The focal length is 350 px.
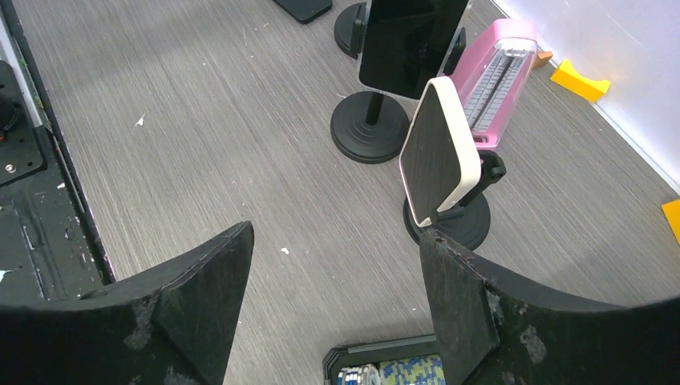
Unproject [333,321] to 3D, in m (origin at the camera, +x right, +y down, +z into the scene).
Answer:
(-0.010, 0.150, 0.406)

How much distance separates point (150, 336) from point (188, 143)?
0.454m

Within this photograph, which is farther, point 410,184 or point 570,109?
point 570,109

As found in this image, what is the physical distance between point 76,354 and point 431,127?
225 mm

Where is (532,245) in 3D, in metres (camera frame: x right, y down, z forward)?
(0.249, 0.068, 0.449)

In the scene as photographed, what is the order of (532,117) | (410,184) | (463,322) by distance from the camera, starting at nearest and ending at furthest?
1. (463,322)
2. (410,184)
3. (532,117)

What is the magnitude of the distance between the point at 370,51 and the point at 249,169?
0.241 m

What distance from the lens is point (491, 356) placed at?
0.079 meters

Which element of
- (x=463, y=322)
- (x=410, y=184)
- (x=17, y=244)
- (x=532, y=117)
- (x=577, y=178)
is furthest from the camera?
(x=532, y=117)

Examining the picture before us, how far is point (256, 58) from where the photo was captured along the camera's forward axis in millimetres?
535

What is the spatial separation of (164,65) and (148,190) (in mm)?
205

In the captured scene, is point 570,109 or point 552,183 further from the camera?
point 570,109

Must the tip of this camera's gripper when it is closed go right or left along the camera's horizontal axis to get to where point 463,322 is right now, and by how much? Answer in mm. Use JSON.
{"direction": "right", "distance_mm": 37}

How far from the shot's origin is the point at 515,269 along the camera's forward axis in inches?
17.23

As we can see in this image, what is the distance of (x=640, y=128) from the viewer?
509 mm

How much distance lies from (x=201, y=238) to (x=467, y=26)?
53.2 centimetres

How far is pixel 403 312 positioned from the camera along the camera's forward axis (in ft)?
1.356

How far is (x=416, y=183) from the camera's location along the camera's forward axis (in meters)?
0.311

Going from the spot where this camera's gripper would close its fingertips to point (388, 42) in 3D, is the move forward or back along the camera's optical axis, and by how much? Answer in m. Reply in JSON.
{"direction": "forward", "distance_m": 0.144}

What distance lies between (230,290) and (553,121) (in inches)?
21.82

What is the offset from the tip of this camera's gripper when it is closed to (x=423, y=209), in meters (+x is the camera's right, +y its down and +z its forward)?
(0.075, -0.003, 0.156)

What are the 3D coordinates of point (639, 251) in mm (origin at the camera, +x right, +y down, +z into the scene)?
(392, 76, 452)

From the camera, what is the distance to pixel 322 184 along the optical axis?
0.467 m

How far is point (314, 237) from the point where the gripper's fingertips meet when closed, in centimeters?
29.5

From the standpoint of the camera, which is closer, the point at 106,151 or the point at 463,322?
the point at 463,322

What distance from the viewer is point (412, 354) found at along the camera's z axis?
13.79 inches

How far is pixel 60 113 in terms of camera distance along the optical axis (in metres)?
0.487
